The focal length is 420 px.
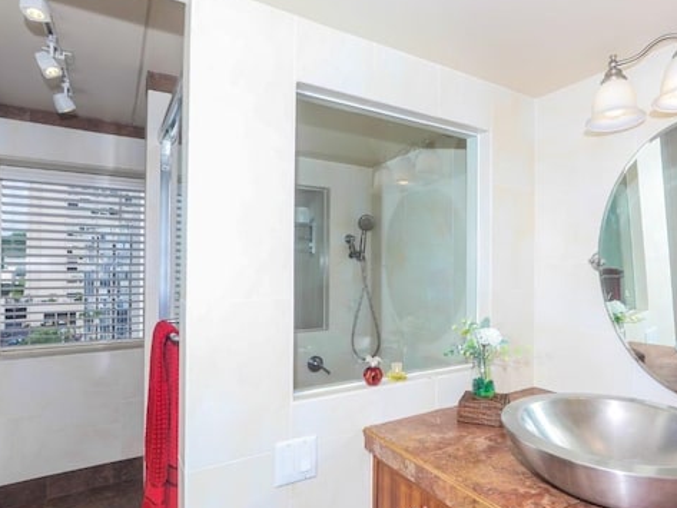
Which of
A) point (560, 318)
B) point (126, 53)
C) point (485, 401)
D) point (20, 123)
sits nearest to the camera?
point (485, 401)

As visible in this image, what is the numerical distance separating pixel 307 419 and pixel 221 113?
86 centimetres

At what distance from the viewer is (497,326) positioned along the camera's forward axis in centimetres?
157

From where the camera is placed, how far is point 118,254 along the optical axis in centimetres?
304

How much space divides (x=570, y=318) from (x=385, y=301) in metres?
0.82

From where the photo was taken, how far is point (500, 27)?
1219 mm

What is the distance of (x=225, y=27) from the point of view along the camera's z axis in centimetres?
114

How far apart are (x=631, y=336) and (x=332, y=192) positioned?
50.5 inches

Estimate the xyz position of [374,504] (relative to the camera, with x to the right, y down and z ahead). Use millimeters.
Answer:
(115, 779, 1283)

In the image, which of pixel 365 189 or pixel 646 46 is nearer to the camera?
pixel 646 46

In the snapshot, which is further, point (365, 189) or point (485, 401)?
point (365, 189)

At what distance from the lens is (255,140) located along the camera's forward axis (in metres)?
1.16

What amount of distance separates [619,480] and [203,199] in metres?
1.09

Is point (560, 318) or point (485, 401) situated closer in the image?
point (485, 401)

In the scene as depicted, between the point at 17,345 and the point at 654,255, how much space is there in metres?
3.35

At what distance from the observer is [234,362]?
3.68ft

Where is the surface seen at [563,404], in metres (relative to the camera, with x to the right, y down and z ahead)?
(0.65, 0.44, 1.14)

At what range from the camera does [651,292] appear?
4.21ft

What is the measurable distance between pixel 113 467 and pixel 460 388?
2476 millimetres

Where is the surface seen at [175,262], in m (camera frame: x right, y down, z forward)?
(-0.64, 0.04, 1.75)

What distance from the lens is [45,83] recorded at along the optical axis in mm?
2296

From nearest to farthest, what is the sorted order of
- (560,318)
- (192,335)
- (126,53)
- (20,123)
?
(192,335) < (560,318) < (126,53) < (20,123)

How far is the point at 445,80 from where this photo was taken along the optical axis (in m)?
1.48
